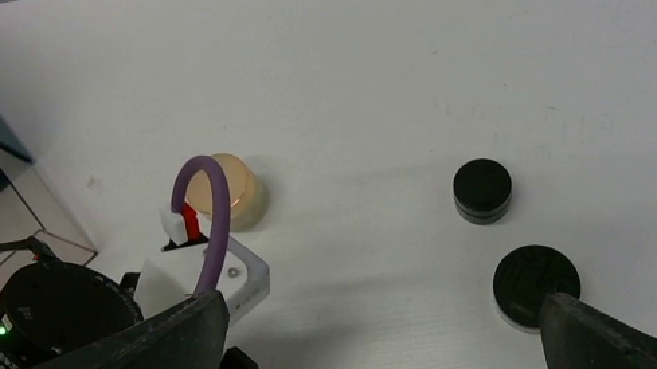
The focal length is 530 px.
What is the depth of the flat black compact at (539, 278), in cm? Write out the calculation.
Actual size ≈ 6.2 cm
Endpoints: (500, 310), (566, 257)
Apparent size = sqrt((566 - 500)^2 + (310 - 257)^2) = 85 px
Distance from the camera = focal length * actual size / apparent size = 530 * 6.2 / 85 = 38.7 cm
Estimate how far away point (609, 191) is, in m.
0.420
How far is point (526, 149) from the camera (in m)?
0.444
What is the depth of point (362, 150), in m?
0.472
